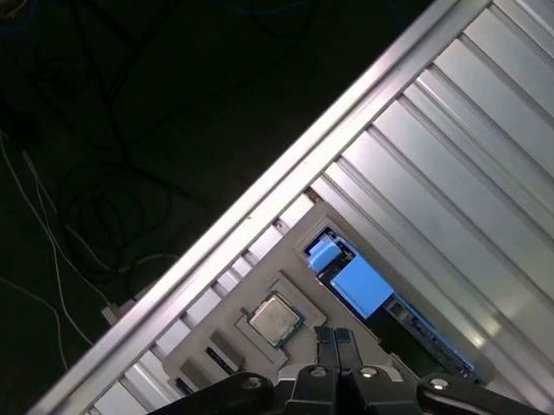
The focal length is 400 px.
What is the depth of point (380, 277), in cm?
20.4
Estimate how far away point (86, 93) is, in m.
1.221
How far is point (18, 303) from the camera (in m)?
1.222
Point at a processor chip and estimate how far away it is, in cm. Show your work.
Location: (274, 318)
Endpoints: (260, 306), (290, 334)
Span in pixels = √((290 - 260)² + (334 - 306)²) = 41 px
Actual span ≈ 3.6 cm
Depth = focal length × actual span / span in pixels = 400 × 3.6 / 41 = 35.1 cm
